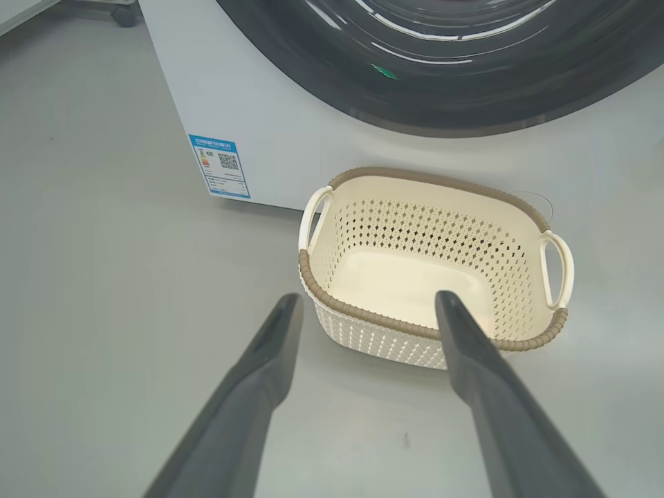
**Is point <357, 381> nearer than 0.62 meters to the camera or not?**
Yes.

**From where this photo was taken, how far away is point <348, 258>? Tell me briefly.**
Maybe 0.470 meters.

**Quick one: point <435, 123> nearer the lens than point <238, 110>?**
Yes.

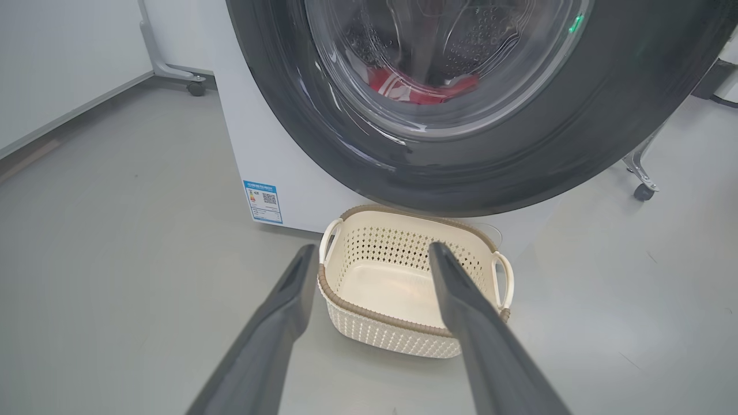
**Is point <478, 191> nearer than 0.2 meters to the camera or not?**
No.

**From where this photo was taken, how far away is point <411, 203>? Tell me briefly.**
Maybe 0.364 meters.

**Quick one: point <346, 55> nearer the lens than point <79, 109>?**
Yes.

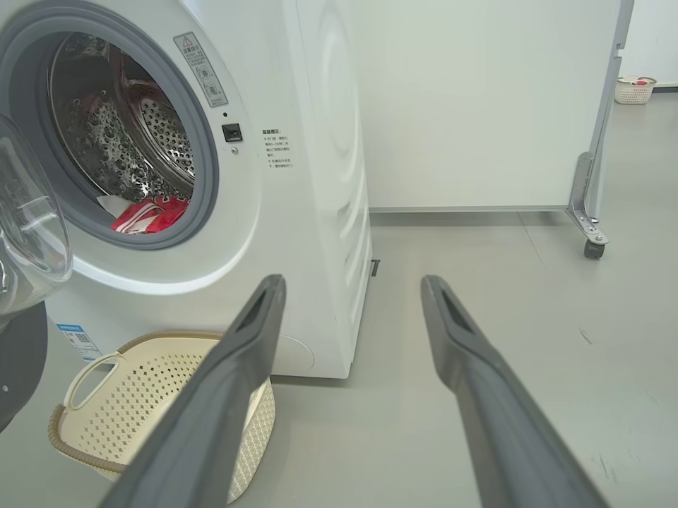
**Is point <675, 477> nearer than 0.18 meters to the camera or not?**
No.

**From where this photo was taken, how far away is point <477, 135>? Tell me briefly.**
Maybe 0.815 meters.

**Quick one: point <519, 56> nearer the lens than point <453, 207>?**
Yes.

